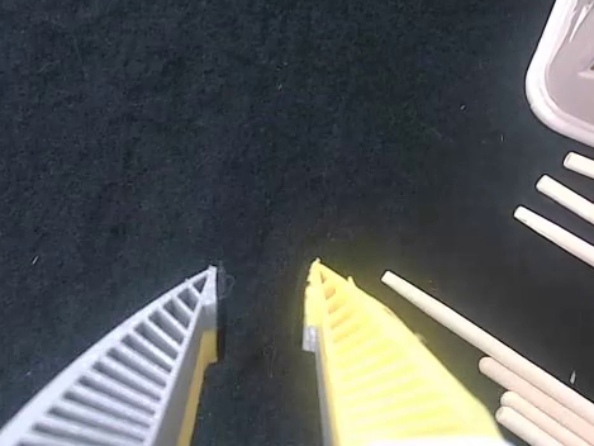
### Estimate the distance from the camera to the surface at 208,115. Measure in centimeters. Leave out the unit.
20.6

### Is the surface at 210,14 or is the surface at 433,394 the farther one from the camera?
surface at 210,14

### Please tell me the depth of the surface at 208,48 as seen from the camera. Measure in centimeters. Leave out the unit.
21.3

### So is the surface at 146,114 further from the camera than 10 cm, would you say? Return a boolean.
true

